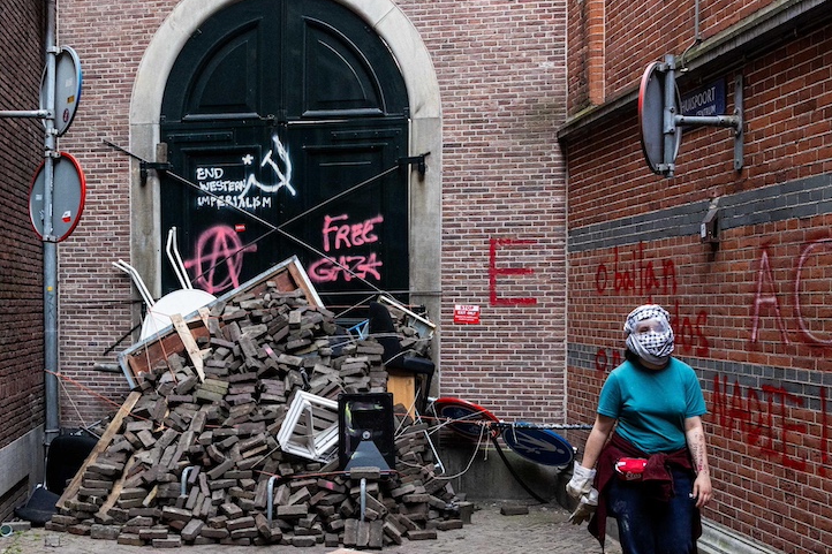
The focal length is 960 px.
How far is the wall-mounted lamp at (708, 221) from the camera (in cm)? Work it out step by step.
Opposite edges: (714, 198), (712, 244)
Real span ≈ 34.8 cm
Span in pixels = sqrt((714 - 712)^2 + (244 - 198)^2) = 46 px
Depth = focal length * real span / span in pixels = 960 * 34.8 / 46 = 726.3 cm
